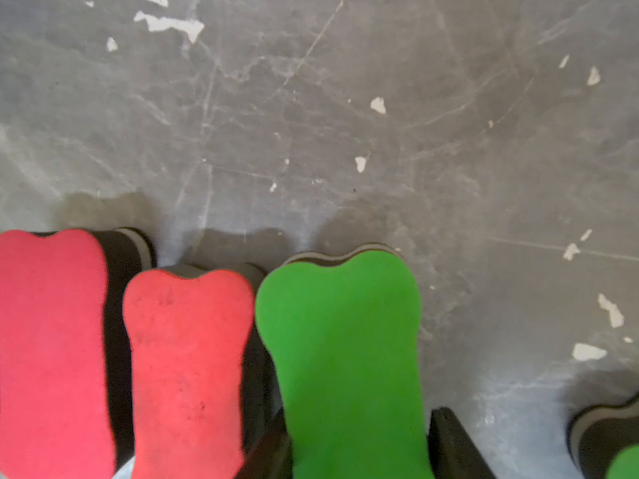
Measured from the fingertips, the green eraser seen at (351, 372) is 1.1 inches away.
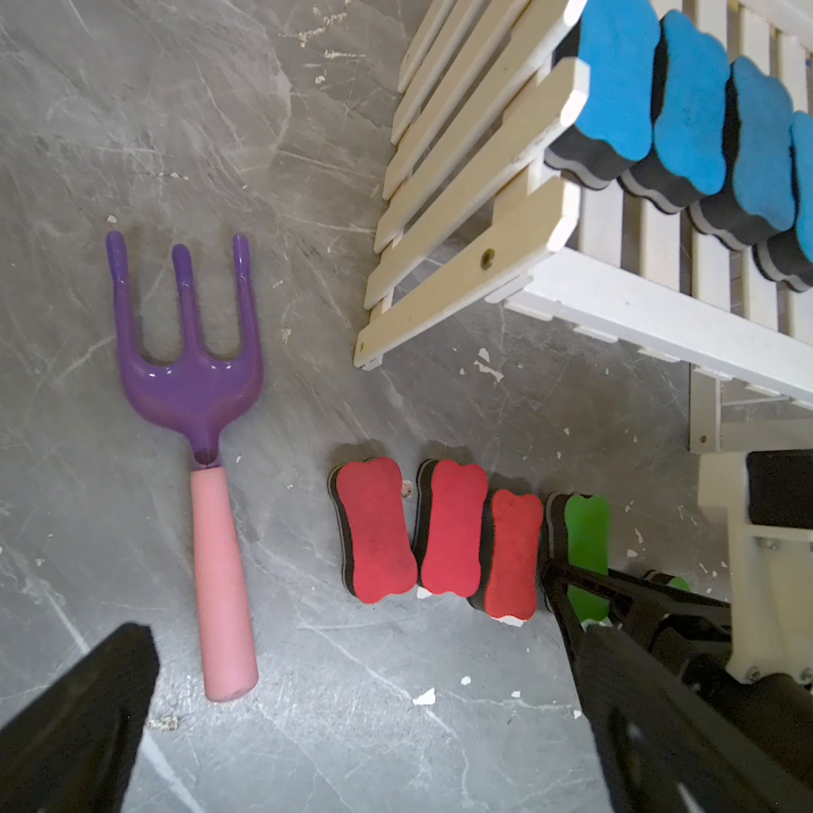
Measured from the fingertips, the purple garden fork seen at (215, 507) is 5.9 inches away.
